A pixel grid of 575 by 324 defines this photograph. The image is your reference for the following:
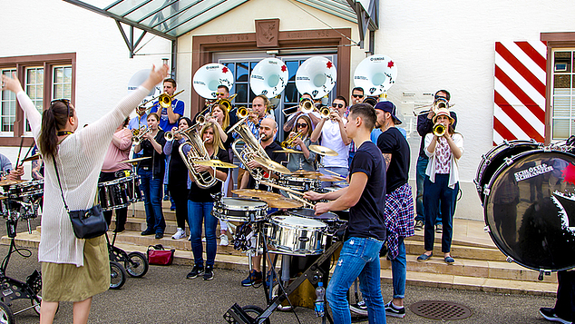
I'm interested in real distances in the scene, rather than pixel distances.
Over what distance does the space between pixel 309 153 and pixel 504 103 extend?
3.56 meters

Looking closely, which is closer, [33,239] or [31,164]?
[33,239]

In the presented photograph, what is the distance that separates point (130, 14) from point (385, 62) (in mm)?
4227

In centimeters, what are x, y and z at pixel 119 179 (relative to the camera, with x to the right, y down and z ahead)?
(-177, 18, 556)

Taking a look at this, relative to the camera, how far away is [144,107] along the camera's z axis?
28.0 feet

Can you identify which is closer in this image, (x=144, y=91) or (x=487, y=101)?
(x=144, y=91)

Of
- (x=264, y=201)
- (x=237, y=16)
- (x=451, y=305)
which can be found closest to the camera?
(x=264, y=201)

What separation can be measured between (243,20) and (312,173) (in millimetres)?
6018

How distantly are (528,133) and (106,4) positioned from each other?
8.05m

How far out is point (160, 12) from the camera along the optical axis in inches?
350

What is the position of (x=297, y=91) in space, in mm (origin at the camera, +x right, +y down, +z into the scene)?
(175, -1198, 8987)

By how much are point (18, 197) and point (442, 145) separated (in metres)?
4.56

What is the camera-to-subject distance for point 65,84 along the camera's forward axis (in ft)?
36.9

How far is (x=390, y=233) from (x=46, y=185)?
9.60 feet

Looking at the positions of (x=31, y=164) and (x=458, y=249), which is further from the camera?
(x=31, y=164)

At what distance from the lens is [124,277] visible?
5789 mm

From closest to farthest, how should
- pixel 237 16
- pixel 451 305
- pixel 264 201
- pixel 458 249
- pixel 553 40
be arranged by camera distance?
pixel 264 201
pixel 451 305
pixel 458 249
pixel 553 40
pixel 237 16

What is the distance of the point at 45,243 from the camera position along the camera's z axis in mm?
3779

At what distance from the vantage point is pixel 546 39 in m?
8.08

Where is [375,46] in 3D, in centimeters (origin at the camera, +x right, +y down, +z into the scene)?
(146, -192, 888)

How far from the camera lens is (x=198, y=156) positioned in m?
5.69

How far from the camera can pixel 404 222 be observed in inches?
196

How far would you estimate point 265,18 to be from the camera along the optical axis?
9570 mm
